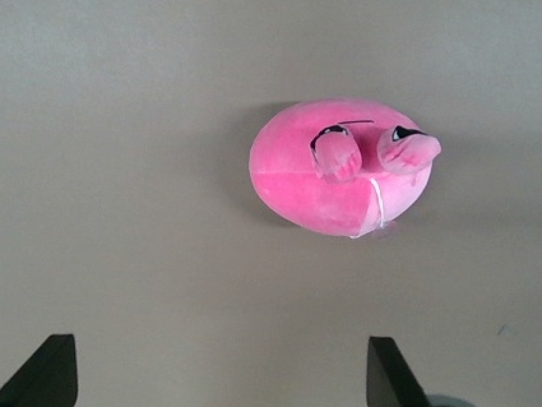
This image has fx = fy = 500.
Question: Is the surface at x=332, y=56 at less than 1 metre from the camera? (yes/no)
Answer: yes

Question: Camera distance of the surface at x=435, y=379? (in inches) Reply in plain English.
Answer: The surface at x=435, y=379 appears at a camera distance of 27.1 inches.

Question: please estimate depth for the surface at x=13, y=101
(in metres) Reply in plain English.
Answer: The camera is separated from the surface at x=13, y=101 by 0.562 metres.

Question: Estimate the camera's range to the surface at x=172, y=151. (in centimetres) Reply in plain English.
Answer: The surface at x=172, y=151 has a depth from the camera of 58.9 centimetres.

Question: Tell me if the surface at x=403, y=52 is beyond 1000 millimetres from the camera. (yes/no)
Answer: no

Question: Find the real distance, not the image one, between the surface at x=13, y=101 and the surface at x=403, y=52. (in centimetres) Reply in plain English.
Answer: The surface at x=403, y=52 lies at a distance from the surface at x=13, y=101 of about 46.3 centimetres.

